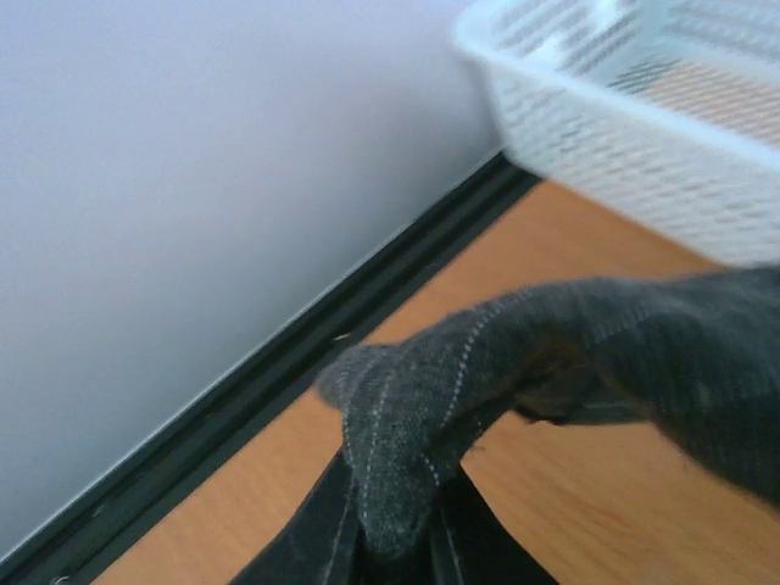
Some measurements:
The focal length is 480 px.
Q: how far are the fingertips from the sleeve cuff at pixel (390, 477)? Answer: 2.9 cm
